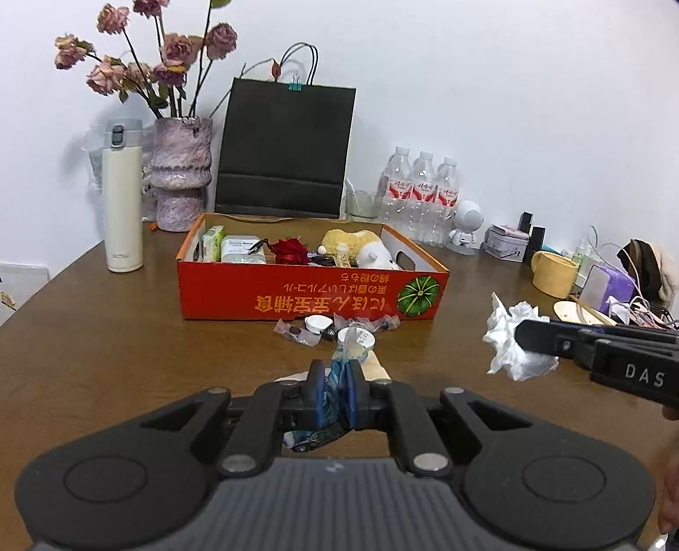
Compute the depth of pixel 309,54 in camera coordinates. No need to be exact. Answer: about 0.61 metres
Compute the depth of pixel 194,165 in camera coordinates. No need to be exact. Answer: about 0.58 metres
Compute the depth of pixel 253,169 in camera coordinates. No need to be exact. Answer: about 0.61 metres
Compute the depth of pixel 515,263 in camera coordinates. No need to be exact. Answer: about 0.79 metres
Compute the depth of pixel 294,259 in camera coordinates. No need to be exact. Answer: about 0.49 metres
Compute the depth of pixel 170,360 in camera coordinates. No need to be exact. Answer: about 0.28 metres
